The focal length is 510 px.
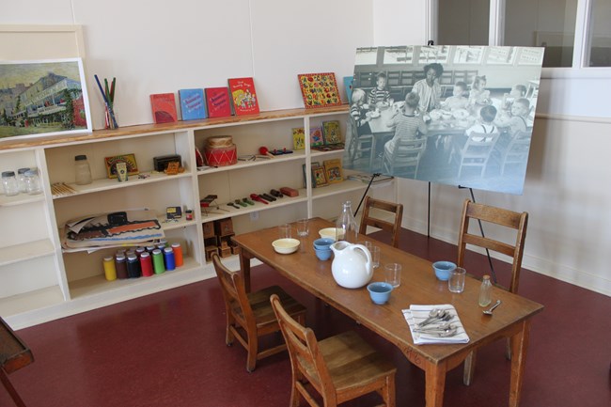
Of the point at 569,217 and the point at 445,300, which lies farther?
the point at 569,217

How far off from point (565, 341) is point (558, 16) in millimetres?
2444

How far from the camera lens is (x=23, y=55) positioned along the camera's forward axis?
3.36 meters

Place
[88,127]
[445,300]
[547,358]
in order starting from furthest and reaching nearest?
[88,127] → [547,358] → [445,300]

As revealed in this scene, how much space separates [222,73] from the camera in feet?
13.7

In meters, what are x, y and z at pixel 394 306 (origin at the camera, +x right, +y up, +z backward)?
(0.37, -0.43, -2.13)

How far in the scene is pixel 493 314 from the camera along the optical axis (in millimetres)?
2047

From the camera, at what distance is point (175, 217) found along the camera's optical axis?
3965 millimetres

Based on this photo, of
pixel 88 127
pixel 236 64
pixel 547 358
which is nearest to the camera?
pixel 547 358

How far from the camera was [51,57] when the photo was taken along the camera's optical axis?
344 cm

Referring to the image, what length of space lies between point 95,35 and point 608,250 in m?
3.84

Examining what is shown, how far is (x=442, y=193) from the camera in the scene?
459cm

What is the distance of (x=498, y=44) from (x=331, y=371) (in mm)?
2954

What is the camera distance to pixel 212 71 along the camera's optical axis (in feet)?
13.5

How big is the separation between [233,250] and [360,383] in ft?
7.64

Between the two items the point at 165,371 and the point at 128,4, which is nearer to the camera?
the point at 165,371

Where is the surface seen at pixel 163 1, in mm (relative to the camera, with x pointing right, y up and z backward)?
(-1061, 1506, -3805)

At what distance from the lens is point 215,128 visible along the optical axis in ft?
13.8

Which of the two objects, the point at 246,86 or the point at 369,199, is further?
the point at 246,86

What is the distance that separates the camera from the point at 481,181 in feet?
11.2

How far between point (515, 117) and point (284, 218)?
86.3 inches

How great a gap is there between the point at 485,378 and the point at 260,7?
129 inches

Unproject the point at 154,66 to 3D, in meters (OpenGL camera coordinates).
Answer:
(-1.14, 1.04, -3.86)
